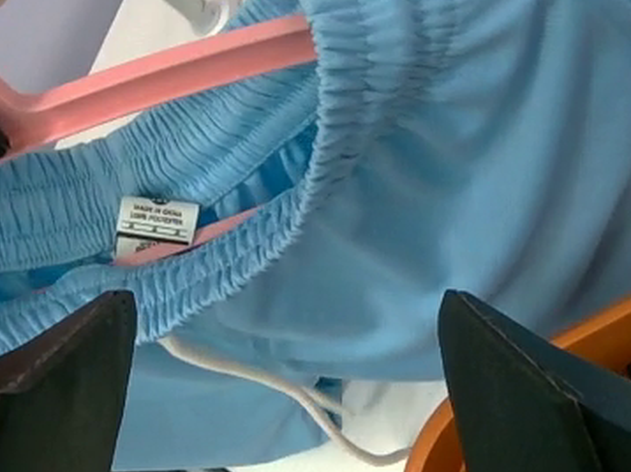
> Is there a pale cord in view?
Yes, there is.
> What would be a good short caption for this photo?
A blue garment with a gathered elastic waist, with a pink bar passing into its opening.
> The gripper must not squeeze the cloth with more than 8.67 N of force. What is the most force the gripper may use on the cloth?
8.67 N
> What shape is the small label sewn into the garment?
The label is roughly rectangular.
> lateral delta fingertips to the waistband near column 251, row 254
In millimetres, please. Just the number. Use signs: + is right.
-12
